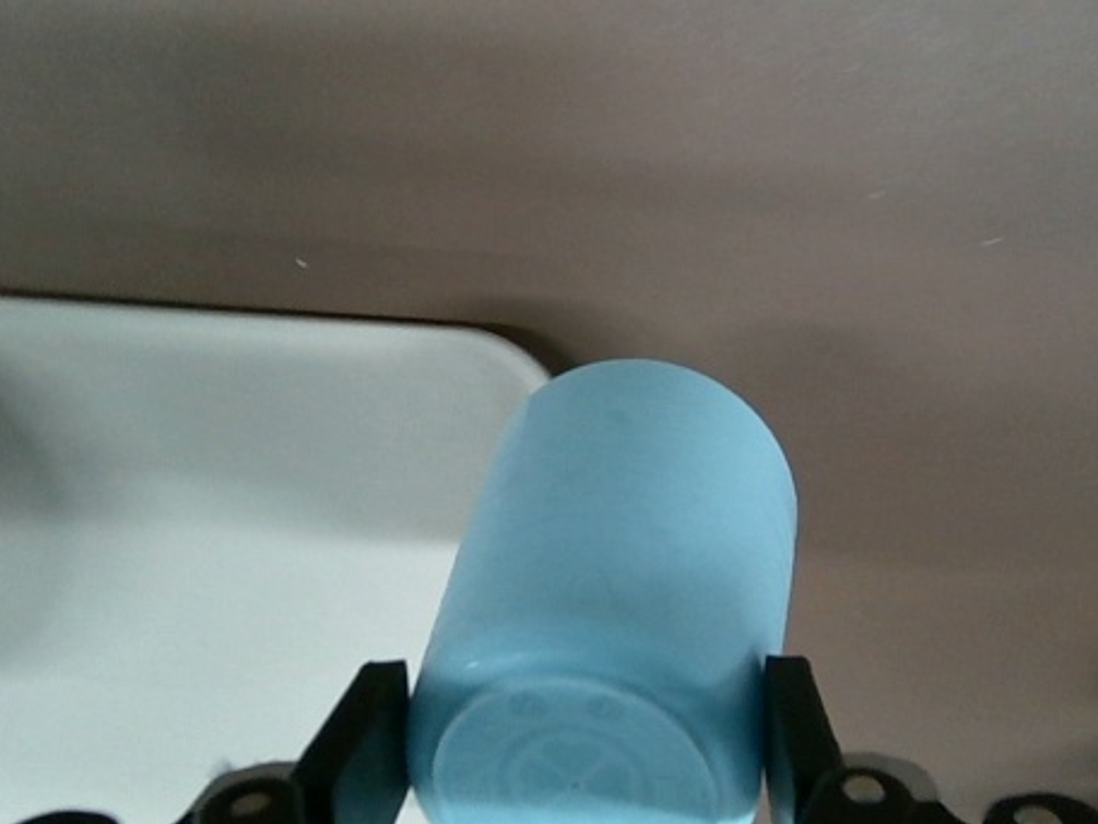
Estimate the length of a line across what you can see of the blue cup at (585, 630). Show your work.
Real size ~ 5.1 cm
Edge pixels: (440, 607), (763, 659)
Size in the image = sqrt((763 - 440)**2 + (659 - 607)**2) = 327 px
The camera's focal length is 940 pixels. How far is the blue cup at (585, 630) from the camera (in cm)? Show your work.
Distance from the camera = focal length * real size / size in the image = 940 * 5.1 / 327 = 14.7 cm
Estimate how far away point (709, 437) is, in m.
0.18
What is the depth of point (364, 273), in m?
0.27
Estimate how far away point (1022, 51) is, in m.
0.26
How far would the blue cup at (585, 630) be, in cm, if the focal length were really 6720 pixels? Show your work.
Distance from the camera = focal length * real size / size in the image = 6720 * 5.1 / 327 = 104.8 cm
